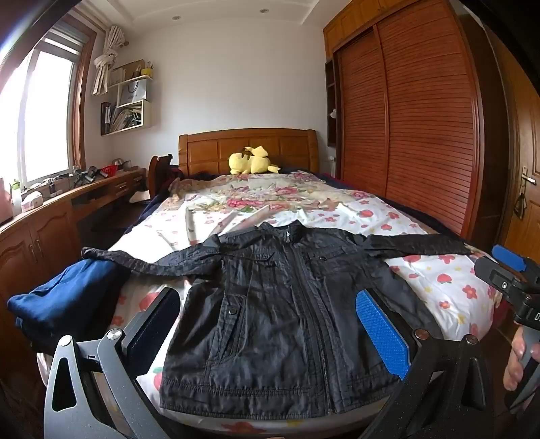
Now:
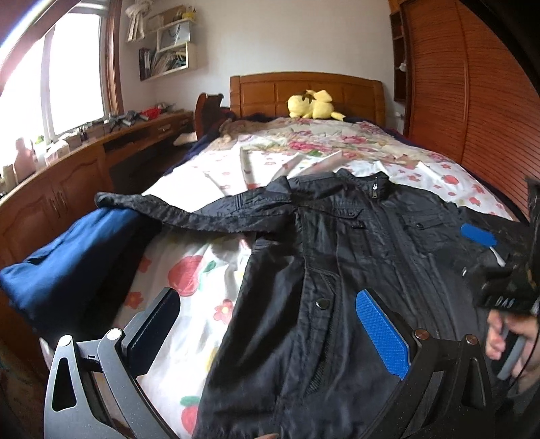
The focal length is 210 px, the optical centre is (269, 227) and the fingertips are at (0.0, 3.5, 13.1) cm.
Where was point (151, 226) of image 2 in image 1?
[124, 273]
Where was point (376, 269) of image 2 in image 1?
[275, 292]
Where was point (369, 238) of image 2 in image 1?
[276, 272]
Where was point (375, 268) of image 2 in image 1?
[275, 291]
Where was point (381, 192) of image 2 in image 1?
[293, 237]
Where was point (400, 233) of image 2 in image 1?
[302, 266]
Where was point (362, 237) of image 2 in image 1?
[271, 272]
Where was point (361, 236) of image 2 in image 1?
[271, 271]
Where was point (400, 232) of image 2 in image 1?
[302, 265]
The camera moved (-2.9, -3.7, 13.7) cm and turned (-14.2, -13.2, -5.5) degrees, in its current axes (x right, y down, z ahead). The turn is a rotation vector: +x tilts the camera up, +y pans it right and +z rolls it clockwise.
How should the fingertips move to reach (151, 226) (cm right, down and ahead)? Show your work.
Same point in image 1: (124, 273)
Lens distortion: too large to triangulate
Depth by eye ≈ 25.1 cm
Right of the camera ≈ -15.9 cm
Down from the camera ≈ -0.2 cm
From the fingertips = (right, down, depth) − fingertips = (-15.9, -0.2, 25.1) − (0.0, 3.5, 13.1) = (-15.9, -3.7, 12.0) cm
Would the fingertips close on that exact spot? no
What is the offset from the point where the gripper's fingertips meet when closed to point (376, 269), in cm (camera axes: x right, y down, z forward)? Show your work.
Same point in image 1: (275, 292)
Lens distortion: too large to triangulate
Depth by eye ≈ 18.7 cm
Right of the camera ≈ 10.7 cm
Down from the camera ≈ 4.2 cm
From the fingertips = (right, down, depth) − fingertips = (10.7, 4.2, 18.7) − (0.0, 3.5, 13.1) = (10.7, 0.7, 5.6) cm
Would the fingertips close on that exact spot? no
